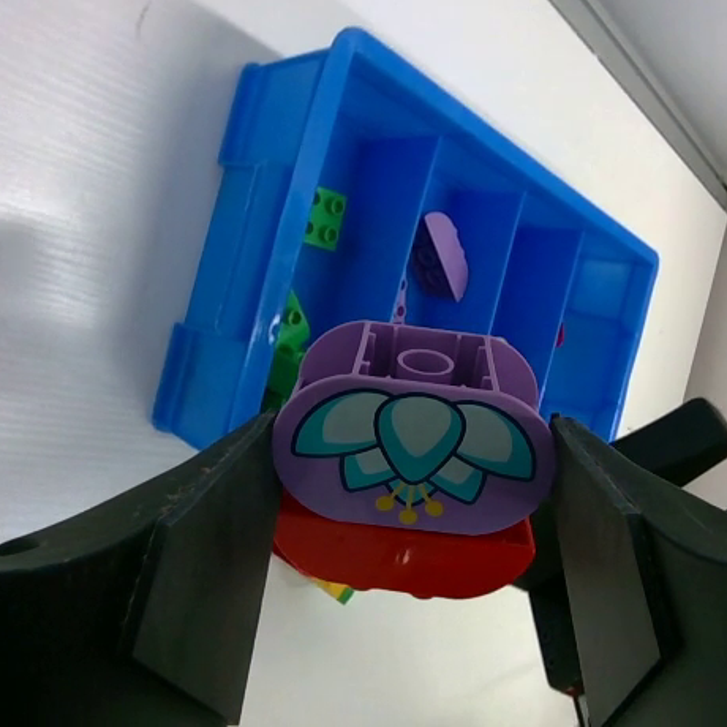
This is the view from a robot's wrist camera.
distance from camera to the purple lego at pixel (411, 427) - 130 mm
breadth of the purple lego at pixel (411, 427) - 57 mm
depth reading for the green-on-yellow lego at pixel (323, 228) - 338 mm
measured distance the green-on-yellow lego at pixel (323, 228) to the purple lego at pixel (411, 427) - 232 mm
